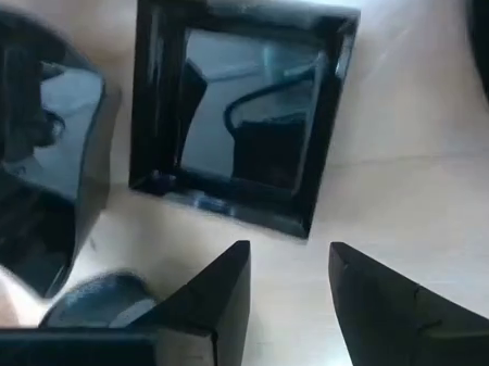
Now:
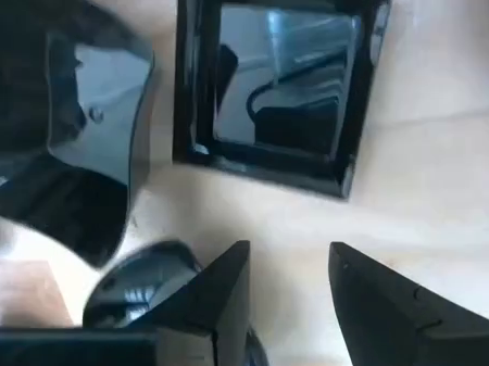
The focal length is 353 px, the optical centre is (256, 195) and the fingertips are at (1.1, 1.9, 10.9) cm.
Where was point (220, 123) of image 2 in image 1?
[182, 148]
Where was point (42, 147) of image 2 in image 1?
out of view
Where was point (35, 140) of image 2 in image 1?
out of view
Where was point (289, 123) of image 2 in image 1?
[256, 152]
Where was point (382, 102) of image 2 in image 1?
[344, 140]
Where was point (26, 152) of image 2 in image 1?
out of view
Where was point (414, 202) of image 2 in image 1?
[373, 245]
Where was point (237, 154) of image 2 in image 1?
[196, 187]
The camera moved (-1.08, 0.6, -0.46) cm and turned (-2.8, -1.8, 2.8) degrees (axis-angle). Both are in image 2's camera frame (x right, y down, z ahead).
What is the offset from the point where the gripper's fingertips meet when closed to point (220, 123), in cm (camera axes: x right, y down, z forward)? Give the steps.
In image 1: (182, 148)
Lens distortion: small
With the camera's turn undone = (182, 148) rotated by (2.8, 1.8, -2.8) degrees = (190, 134)
Disparity in x = 190 - 220 = -30 px
Pixels from centre = 190 - 256 = -66 px
Depth = (focal length * move right - pixels from centre * move ahead) / disparity = (353 * (-1.08) - (-66) * (-0.46)) / (-30) = (-381.24 - 30.36) / (-30) = -411.6 / (-30) = 13.7 cm
Right of the camera = (x - centre x) * depth / focal length = (220 - 256) * 13.7 / 353 = -1.4 cm
Down from the camera = (y - centre y) * depth / focal length = (123 - 195) * 13.7 / 353 = -2.8 cm
From the fingertips = (right, down, depth) - fingertips = (-1.4, -2.8, 13.7) - (1.1, 1.9, 10.9) = (-2.5, -4.7, 2.8) cm
Between the fingers? no
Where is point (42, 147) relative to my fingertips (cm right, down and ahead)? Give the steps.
In image 1: out of view, so can't triangulate
Estimated depth ≈ 15.3 cm
Right of the camera = (x - centre x) * depth / focal length = (42 - 256) * 15.3 / 353 = -9.3 cm
Down from the camera = (y - centre y) * depth / focal length = (147 - 195) * 15.3 / 353 = -2.1 cm
From the fingertips = (right, down, depth) - fingertips = (-9.3, -2.1, 15.3) - (1.1, 1.9, 10.9) = (-10.4, -4.0, 4.4) cm
Between the fingers? no
